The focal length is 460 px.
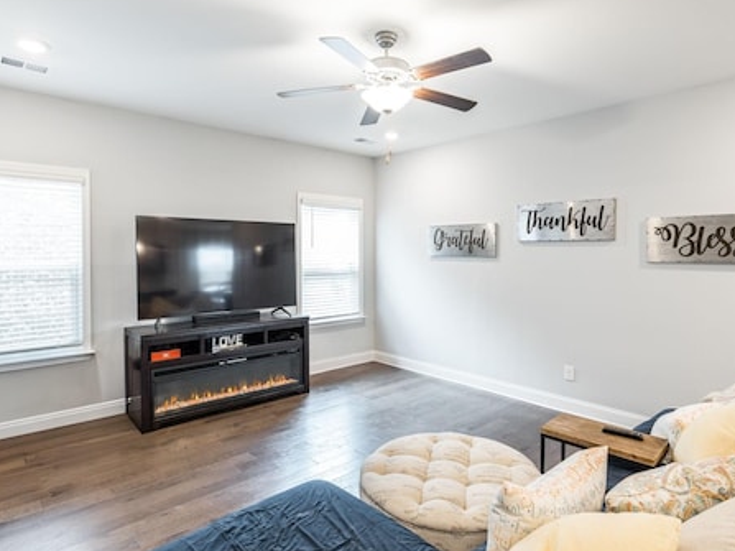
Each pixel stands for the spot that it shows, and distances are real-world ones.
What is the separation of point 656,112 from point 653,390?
7.13 ft

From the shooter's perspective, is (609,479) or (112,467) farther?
(112,467)

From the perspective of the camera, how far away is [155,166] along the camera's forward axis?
426cm

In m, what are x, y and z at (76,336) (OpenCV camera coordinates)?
(-2.36, 0.48, 3.93)

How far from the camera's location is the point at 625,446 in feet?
7.02

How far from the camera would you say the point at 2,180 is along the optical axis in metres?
3.56

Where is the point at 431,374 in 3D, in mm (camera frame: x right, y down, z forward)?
(745, 1106, 5287)

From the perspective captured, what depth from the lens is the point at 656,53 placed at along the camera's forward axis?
266 cm

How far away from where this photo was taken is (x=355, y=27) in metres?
2.44

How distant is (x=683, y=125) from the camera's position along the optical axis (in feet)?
10.7

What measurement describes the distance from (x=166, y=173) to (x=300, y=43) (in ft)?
7.38

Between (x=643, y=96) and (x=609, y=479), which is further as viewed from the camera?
(x=643, y=96)

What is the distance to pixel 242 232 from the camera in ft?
14.8

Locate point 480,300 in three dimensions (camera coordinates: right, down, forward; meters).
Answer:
(1.20, 0.24, 4.78)

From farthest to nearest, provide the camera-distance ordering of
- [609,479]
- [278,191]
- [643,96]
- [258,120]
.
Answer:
[278,191] → [258,120] → [643,96] → [609,479]

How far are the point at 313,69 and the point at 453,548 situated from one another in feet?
9.18

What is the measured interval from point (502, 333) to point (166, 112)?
3763 millimetres

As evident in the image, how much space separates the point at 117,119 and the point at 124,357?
2.07 metres

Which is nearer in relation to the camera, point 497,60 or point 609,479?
point 609,479

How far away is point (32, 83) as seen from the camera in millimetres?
3439

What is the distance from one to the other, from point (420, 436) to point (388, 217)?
360 cm

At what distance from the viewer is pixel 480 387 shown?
479 centimetres

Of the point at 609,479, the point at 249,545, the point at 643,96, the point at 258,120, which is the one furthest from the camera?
the point at 258,120
